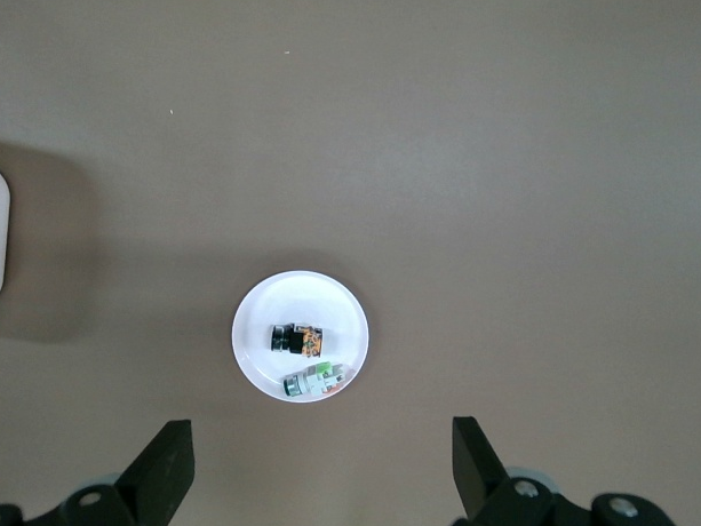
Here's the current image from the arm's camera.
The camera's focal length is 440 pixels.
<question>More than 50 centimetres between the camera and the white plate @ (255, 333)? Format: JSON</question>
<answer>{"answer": true}</answer>
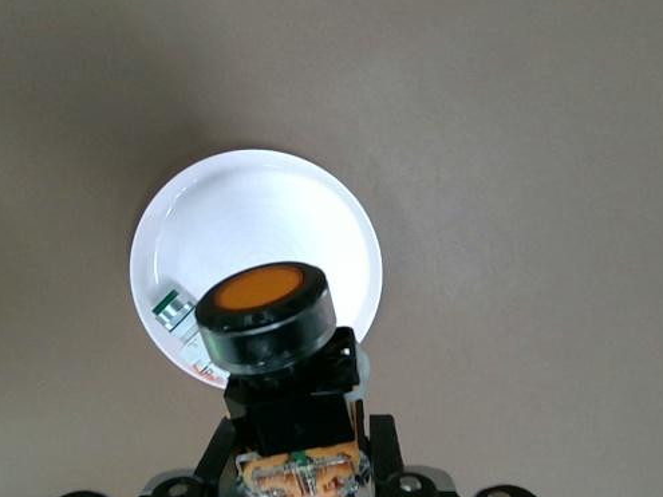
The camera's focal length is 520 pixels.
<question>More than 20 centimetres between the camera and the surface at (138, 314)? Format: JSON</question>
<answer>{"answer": true}</answer>
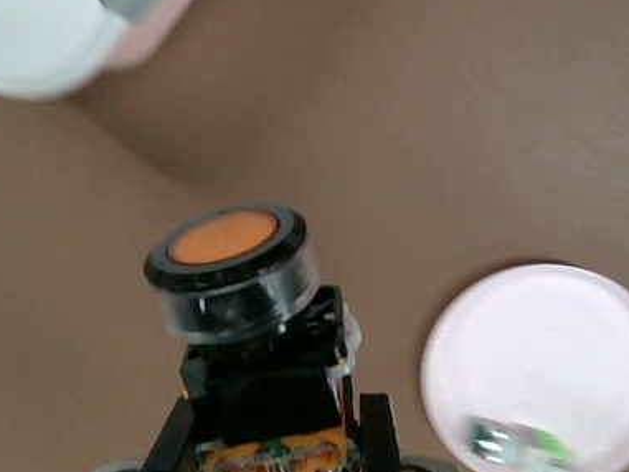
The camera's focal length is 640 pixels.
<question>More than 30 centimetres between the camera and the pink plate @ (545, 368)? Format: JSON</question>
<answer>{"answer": true}</answer>
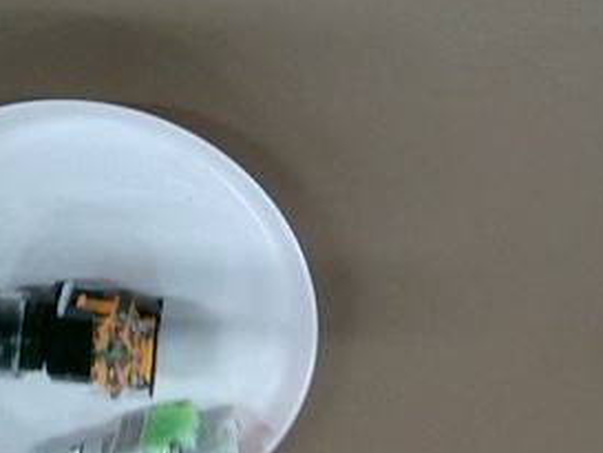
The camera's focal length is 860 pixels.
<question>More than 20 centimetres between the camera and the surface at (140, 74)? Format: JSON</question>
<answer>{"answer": true}</answer>
